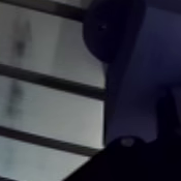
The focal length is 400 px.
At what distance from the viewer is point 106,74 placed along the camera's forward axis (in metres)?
0.232

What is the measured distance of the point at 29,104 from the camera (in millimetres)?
270

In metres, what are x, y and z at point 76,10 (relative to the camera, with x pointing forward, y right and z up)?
(0.240, -0.009, 0.049)

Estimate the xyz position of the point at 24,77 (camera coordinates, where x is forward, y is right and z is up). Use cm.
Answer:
(26.4, -4.4, 0.8)

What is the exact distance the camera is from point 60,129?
0.279 m

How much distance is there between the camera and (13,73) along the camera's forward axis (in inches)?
10.36

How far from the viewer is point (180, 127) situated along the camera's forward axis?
13.6cm

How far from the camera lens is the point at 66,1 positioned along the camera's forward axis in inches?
9.14

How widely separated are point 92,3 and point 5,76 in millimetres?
78

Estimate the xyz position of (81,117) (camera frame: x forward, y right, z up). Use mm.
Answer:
(273, -6, -18)

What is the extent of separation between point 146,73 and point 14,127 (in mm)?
139

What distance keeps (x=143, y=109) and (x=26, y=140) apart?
13.2 centimetres

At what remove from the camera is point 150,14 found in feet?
0.524

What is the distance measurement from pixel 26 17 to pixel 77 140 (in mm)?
96

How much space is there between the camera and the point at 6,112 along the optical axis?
10.81 inches

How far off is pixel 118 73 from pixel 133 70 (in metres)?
0.019

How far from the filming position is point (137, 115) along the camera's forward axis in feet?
0.597

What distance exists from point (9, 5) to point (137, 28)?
10.2cm
